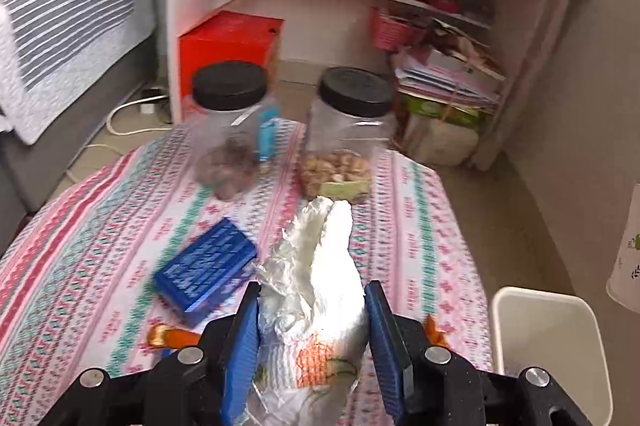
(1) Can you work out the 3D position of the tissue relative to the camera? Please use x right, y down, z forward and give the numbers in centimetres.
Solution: (0.0, 3.4, 10.0)
